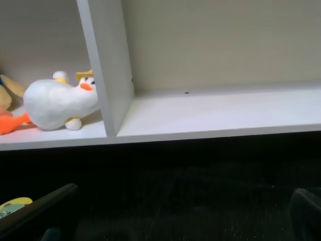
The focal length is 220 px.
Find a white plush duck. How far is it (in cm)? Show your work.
Pixel: (56, 104)
Edge pixels: (43, 80), (45, 129)
Size in the image = sqrt((45 - 43)^2 + (129 - 80)^2) = 49 px
Real size: about 7.5 cm
Distance = focal length * real size / size in the image = 220 * 7.5 / 49 = 33.7 cm
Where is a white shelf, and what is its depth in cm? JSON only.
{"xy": [253, 109], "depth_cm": 37.5}
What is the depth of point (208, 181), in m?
0.352
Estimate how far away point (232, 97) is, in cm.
42.4
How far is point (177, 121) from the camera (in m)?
0.344
